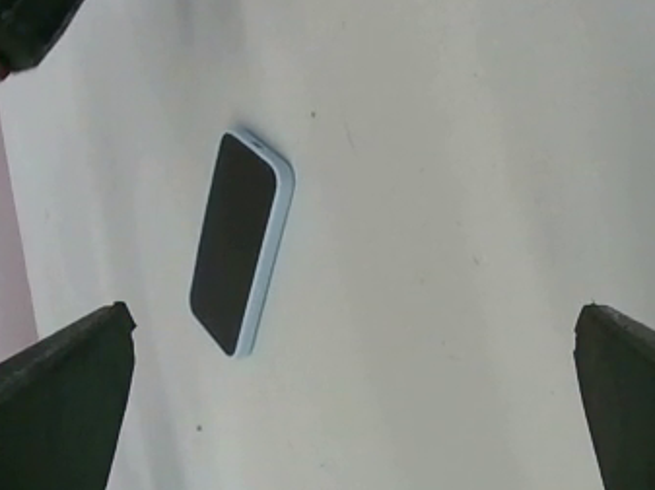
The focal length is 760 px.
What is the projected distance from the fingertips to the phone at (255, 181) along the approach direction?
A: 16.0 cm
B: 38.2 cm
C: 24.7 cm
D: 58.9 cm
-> C
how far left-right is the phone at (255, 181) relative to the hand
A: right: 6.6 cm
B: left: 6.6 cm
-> B
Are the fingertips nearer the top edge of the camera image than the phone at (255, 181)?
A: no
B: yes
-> A
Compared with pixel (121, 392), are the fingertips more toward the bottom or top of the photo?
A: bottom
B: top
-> B
